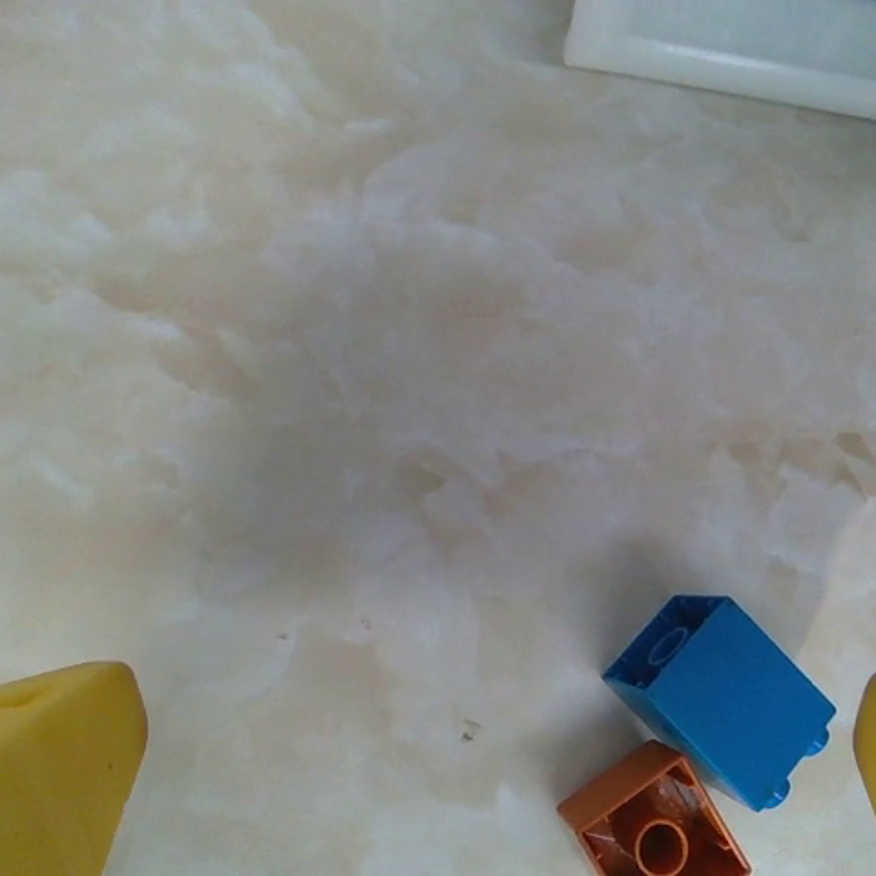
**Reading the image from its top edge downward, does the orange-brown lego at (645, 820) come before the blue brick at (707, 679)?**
no

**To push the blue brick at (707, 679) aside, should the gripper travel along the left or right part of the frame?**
right

